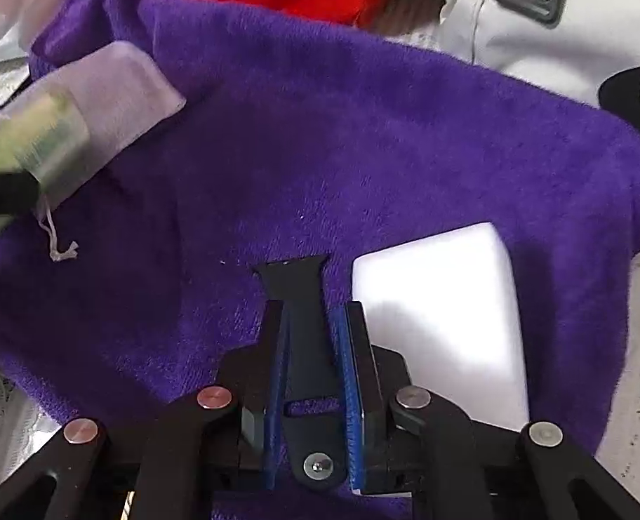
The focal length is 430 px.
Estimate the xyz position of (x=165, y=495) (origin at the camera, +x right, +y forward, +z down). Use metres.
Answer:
(-0.023, 0.057, 0.037)

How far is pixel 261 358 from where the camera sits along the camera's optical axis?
0.314 ft

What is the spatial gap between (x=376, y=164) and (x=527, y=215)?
0.236 ft

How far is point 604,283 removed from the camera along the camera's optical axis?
13.3 centimetres

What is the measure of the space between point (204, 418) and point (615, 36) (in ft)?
0.624

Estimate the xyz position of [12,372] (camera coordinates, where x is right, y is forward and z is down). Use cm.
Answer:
(-12.3, 14.0, 5.0)

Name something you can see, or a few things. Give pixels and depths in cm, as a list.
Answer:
- black watch strap (301, 323): 16.3 cm
- towel (340, 148): 19.8 cm
- white sponge block (438, 323): 12.1 cm
- pouch (122, 92): 21.0 cm
- pack (45, 141): 15.7 cm

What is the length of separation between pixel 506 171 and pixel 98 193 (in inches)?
7.76

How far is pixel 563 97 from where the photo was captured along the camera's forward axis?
0.162m

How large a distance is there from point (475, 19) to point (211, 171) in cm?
14.4

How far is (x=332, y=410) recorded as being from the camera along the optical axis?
6.07 inches

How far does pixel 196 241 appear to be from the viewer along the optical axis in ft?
0.608

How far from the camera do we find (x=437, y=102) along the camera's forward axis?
18.4 cm

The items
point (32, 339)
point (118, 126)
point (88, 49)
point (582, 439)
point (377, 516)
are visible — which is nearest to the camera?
point (582, 439)

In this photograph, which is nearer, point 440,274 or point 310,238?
point 440,274

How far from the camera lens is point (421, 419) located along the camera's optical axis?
78 mm

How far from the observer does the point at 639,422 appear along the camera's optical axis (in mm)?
138

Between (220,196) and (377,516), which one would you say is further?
(220,196)
